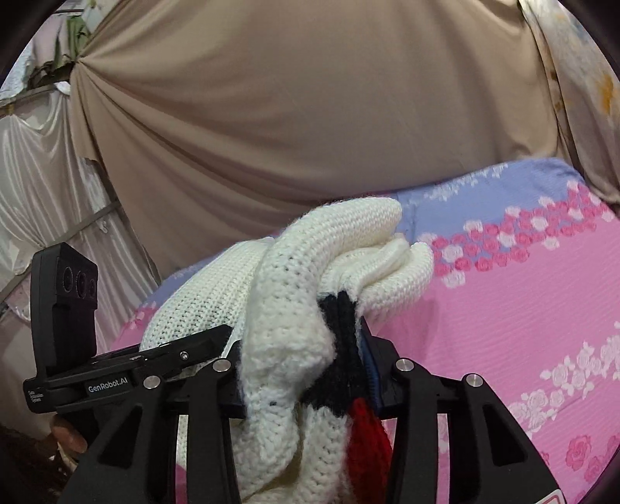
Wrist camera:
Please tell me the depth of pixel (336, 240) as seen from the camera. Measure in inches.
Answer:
Pixel (336, 240) sits about 5.0 inches away.
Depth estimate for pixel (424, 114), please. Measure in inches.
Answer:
Somewhere near 16.5 inches.
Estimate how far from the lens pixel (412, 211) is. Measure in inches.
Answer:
Looks like 18.8 inches.
